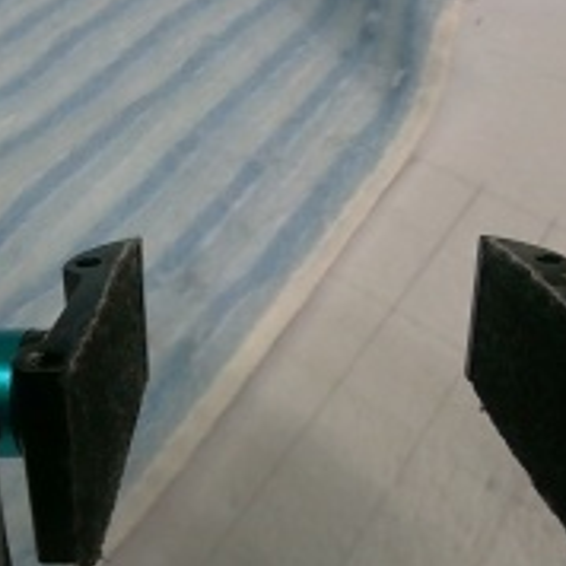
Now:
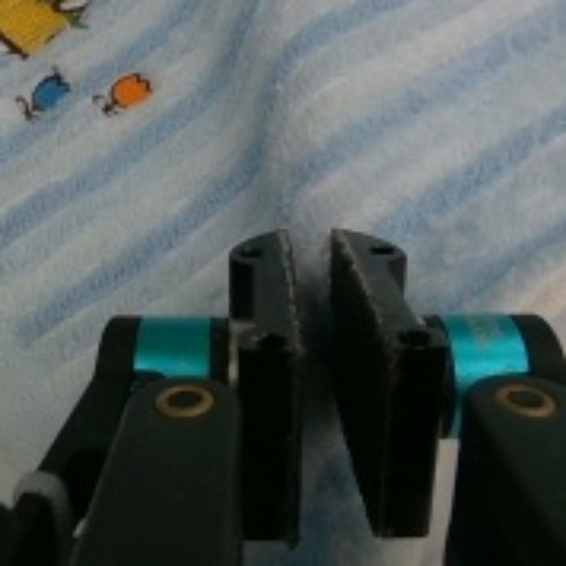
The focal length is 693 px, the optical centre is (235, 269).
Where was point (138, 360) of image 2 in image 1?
on the gripper
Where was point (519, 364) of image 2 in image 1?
on the gripper
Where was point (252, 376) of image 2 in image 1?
on the gripper
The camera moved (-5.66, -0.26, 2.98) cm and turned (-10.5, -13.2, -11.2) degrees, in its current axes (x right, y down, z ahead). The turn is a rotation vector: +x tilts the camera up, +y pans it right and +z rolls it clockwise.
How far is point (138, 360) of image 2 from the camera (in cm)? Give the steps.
In image 1: it moves with the camera, so can't triangulate
Depth ≈ 8.1 cm
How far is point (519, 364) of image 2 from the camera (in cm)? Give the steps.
In image 1: it moves with the camera, so can't triangulate
Depth ≈ 7.7 cm
